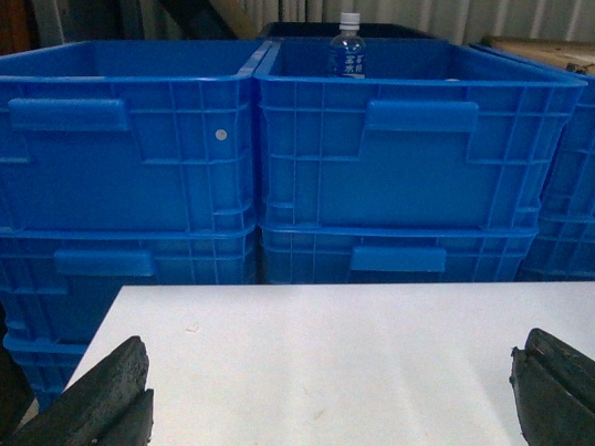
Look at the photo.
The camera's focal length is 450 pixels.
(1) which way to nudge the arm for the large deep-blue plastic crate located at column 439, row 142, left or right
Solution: right
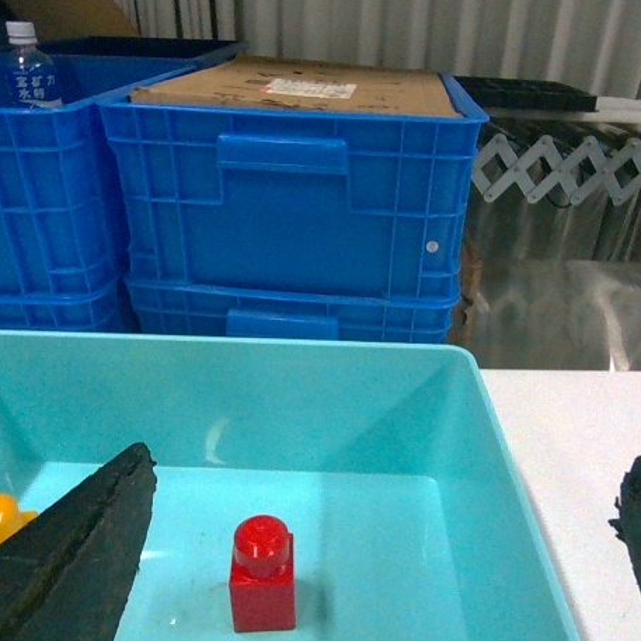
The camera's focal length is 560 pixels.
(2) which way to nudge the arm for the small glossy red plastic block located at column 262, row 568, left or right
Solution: left
